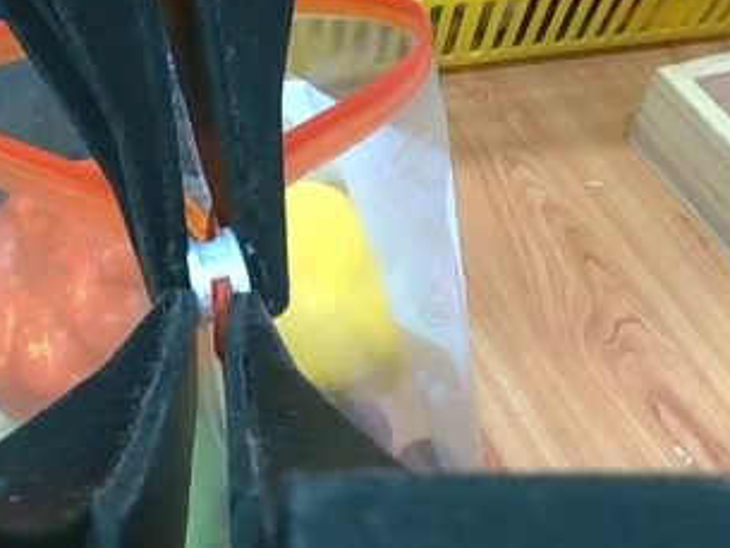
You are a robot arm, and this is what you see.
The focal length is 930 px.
how far away is pixel (609, 329) from the camera in this shot
Use m. Digits only.
0.47
how far away is pixel (128, 278) from the camera in this shot
Use m. Digits only.
0.21
how far away is pixel (530, 10) from the camera in this shot
Use m. Digits only.
0.55
how far away is pixel (211, 10) from the camera in this shot
Use m. Digits only.
0.13
